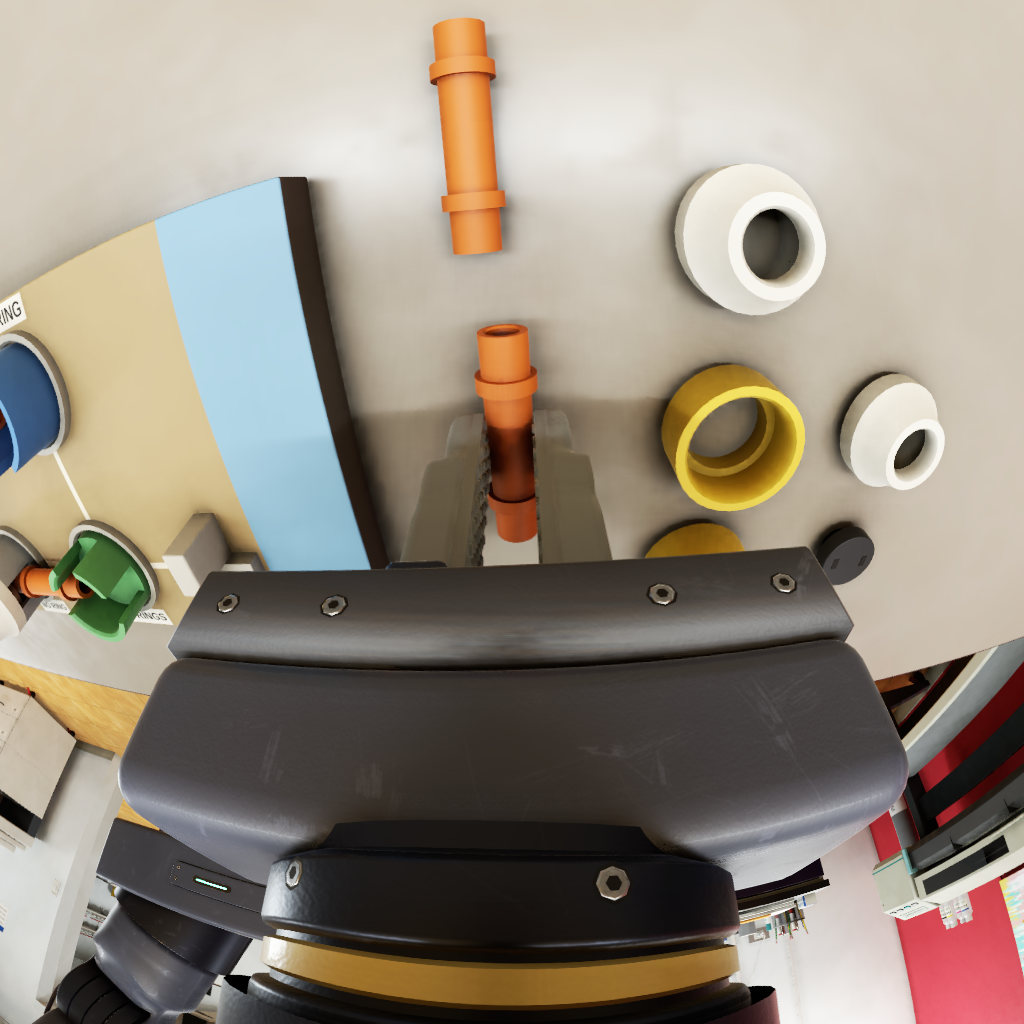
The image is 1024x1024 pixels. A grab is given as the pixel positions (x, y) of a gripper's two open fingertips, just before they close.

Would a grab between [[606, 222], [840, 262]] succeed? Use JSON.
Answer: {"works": true}

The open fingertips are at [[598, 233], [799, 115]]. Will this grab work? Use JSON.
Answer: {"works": false, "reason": "slips"}

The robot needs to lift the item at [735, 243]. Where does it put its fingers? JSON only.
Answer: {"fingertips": [[715, 336], [756, 136]]}

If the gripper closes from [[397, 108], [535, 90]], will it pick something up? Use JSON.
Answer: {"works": true}

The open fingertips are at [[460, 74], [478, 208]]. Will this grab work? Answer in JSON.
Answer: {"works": false, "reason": "too_narrow"}

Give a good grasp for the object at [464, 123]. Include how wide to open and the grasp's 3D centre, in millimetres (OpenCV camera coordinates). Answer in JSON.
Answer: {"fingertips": [[408, 145], [532, 132]], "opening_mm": 38, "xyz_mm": [-13, -112, 119]}

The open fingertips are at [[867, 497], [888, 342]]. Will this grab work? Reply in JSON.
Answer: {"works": true}

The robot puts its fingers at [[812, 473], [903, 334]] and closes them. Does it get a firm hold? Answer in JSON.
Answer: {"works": false, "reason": "slips"}

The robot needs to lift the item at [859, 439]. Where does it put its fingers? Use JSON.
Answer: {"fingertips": [[832, 487], [925, 359]]}

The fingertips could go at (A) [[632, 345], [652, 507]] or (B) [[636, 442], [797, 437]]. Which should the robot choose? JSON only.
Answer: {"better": "B", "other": "slips"}

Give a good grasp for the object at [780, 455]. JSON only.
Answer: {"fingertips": [[649, 481], [794, 368]]}

